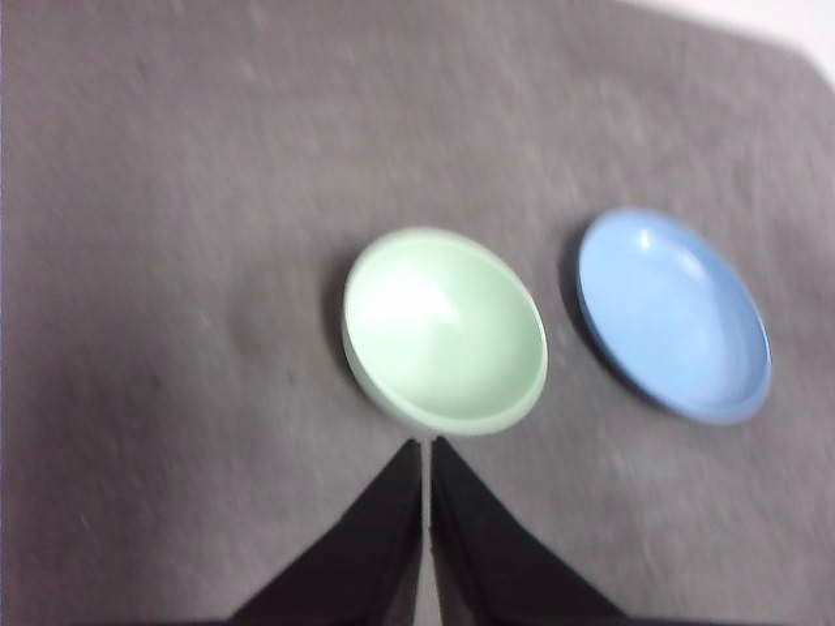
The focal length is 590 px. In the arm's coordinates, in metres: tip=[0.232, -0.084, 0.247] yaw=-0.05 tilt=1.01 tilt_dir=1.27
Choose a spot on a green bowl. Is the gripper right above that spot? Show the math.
Green bowl: pixel (445, 333)
Spot straight below the gripper: (262, 616)
Offset right in the picture ≈ 0.095 m
Offset up in the picture ≈ 0.180 m
Picture right, in the arm's axes = (cos(yaw), sin(yaw)) = (cos(-0.05), sin(-0.05)) = (0.999, -0.050)
Picture up, in the arm's axes = (-sin(yaw), cos(yaw)) = (0.050, 0.999)
Move = offset right × picture right + offset up × picture up = 0.095 × (0.999, -0.050) + 0.180 × (0.050, 0.999) = (0.104, 0.175) m
New position = tip + move = (0.232, -0.084) + (0.104, 0.175) = (0.336, 0.091) m
Distance to move = √(0.104² + 0.175²) = 0.204 m
Lined up (within 0.02 m)? 0.204 ≥ 0.02, so no
